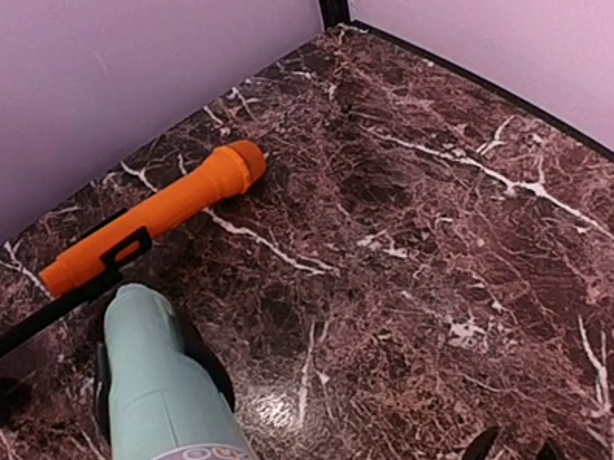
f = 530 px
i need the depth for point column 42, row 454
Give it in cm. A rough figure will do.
Depth: 36 cm.
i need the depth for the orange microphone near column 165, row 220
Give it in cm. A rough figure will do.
Depth: 44 cm.
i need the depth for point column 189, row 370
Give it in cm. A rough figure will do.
Depth: 14 cm.
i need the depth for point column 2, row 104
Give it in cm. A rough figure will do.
Depth: 49 cm.
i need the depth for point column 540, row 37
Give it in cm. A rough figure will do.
Depth: 49 cm.
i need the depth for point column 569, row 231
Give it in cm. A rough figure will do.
Depth: 43 cm.
